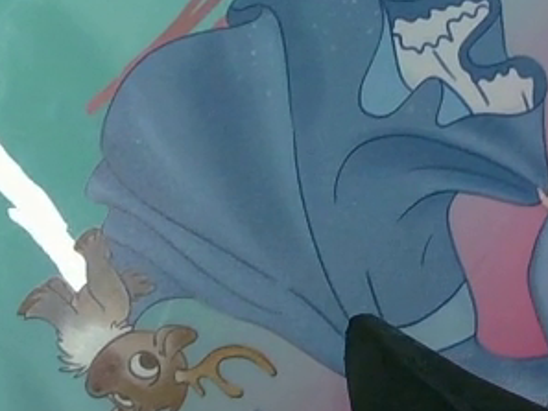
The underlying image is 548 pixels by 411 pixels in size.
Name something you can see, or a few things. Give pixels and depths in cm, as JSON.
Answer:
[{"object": "luggage", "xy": [336, 166], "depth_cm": 21.4}, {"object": "cartoon reindeer", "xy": [152, 369], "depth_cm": 19.5}]

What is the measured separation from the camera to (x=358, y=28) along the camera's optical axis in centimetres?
22.6

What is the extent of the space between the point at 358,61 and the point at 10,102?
0.105 metres

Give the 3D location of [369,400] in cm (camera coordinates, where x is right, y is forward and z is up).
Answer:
(1.7, 13.3, -3.5)

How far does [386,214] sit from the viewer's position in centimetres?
21.2

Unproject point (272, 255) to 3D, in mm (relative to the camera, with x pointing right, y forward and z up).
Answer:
(-1, 206, -14)

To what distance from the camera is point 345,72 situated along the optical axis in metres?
0.222

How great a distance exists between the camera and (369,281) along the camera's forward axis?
0.678 ft

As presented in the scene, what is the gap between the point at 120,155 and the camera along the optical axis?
210 mm

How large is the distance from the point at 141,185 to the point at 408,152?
0.255 ft

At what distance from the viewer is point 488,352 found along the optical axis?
0.671 feet

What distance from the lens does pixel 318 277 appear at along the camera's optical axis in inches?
8.09

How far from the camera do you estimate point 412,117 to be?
0.722 feet

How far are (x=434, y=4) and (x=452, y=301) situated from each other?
90 mm

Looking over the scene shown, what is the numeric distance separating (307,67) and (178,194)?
0.180 ft
